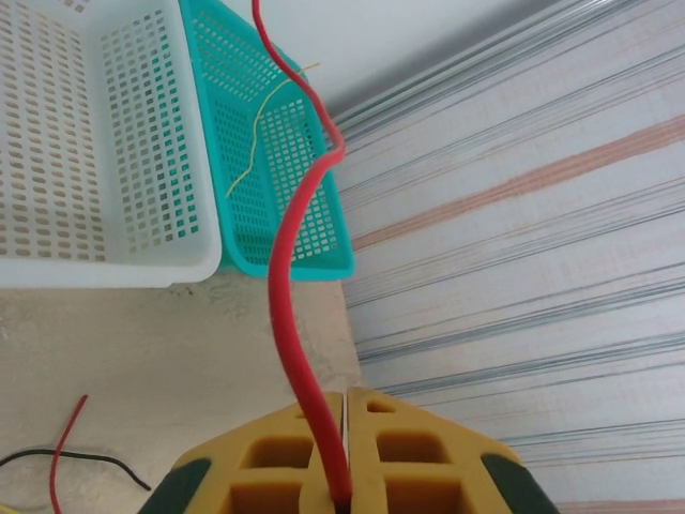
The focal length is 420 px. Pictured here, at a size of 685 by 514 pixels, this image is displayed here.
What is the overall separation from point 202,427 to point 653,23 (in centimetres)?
86.0

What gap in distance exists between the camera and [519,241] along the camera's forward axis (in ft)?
2.344

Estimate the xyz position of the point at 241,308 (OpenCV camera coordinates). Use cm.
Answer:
(-12.4, 7.0, 53.5)

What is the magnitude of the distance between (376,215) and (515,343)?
0.350 meters

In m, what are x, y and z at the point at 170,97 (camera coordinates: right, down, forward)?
(-0.166, -0.155, 0.411)

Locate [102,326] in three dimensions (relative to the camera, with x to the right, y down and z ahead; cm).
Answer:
(-21.2, 6.4, 37.2)

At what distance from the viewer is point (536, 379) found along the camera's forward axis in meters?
0.682

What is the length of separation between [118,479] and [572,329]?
64.8 cm

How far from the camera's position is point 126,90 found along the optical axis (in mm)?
427

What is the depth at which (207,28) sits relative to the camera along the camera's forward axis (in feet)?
1.716

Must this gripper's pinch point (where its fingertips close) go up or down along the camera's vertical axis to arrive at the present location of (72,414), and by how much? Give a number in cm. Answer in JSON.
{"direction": "down", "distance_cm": 9.4}

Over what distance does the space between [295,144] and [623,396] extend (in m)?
0.635

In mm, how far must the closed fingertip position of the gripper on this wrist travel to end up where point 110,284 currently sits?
244

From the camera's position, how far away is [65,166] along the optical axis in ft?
1.244

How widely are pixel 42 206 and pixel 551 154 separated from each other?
0.718 m

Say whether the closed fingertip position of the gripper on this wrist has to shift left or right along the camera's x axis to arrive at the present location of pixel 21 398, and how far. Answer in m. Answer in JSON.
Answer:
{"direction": "left", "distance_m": 0.234}

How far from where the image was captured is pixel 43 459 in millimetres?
304

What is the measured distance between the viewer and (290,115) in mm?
672

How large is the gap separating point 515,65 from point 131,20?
2.045 ft

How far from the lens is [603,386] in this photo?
63.8 cm

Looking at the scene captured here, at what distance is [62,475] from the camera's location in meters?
0.311

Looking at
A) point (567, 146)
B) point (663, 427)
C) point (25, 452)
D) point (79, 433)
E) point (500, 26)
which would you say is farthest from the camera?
point (500, 26)

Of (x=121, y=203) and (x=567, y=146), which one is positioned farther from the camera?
(x=567, y=146)

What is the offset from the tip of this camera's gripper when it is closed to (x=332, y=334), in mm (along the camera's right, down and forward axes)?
(-11, 102, 616)

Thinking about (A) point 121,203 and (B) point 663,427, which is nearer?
(A) point 121,203

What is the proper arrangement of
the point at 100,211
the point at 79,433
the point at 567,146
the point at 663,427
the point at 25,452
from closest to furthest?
the point at 25,452
the point at 79,433
the point at 100,211
the point at 663,427
the point at 567,146

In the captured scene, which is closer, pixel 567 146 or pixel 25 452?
pixel 25 452
